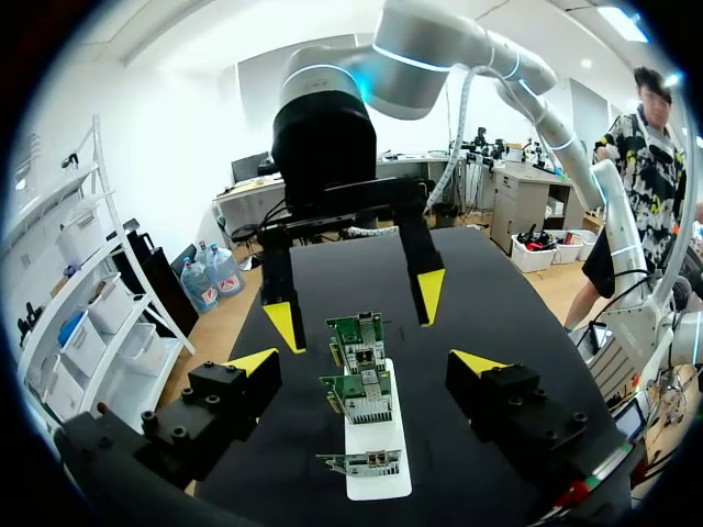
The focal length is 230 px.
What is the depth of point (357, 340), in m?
0.274
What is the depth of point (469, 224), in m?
2.506
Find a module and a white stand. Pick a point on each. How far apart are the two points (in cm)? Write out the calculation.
Module: pixel (353, 340), depth: about 27.5 cm
White stand: pixel (379, 436), depth: about 25.3 cm
Gap in the image plane: about 14.4 cm
Depth gap = 27.5 - 25.3 = 2.2 cm
Distance = sqrt(gap in the image plane^2 + depth gap^2) = sqrt(14.4^2 + 2.2^2) = 14.6 cm
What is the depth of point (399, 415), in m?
0.279
